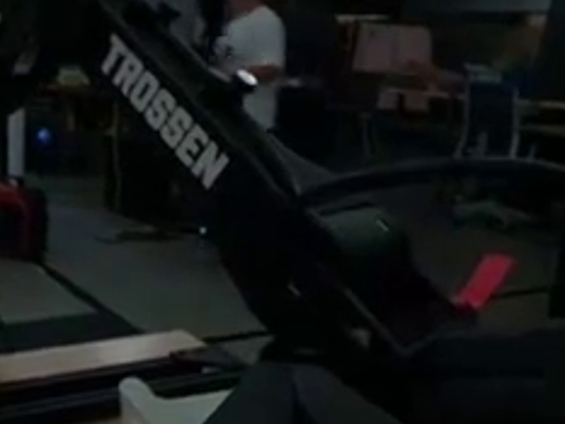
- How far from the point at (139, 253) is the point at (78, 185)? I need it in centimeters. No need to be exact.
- Between the point at (78, 185) and the point at (139, 253), the distance is 116 cm.
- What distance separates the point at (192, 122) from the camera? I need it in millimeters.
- The point at (192, 122) is at a depth of 362 mm.
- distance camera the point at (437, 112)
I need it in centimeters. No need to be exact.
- The point at (437, 112) has a depth from the camera of 566 cm.
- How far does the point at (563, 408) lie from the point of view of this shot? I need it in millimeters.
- The distance between the lens and the point at (563, 408) is 299 mm.
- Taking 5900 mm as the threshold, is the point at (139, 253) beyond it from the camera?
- Nope.
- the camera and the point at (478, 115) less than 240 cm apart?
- Nope.
